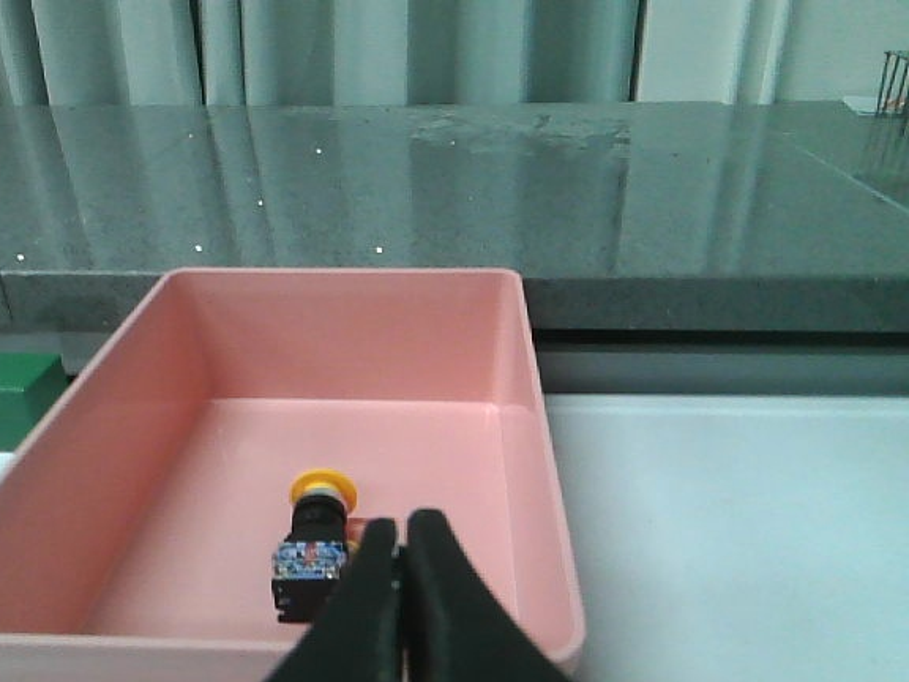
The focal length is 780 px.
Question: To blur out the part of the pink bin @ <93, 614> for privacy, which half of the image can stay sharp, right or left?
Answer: right

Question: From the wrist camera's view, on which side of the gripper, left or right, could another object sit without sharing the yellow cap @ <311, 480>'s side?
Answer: right

